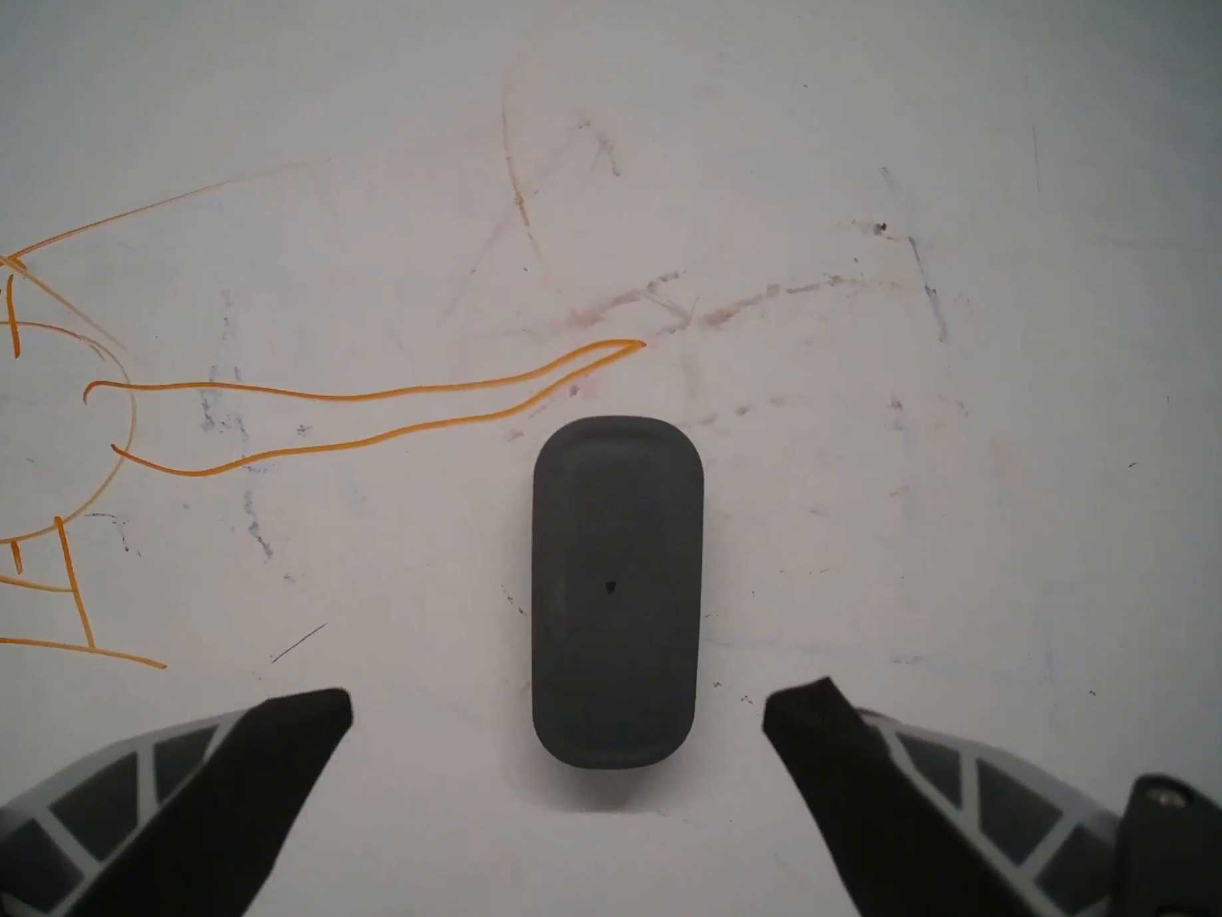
**how wide is the dark grey oblong eraser at <620, 484>, more than 1.3 inches? Reply YES or NO.**
YES

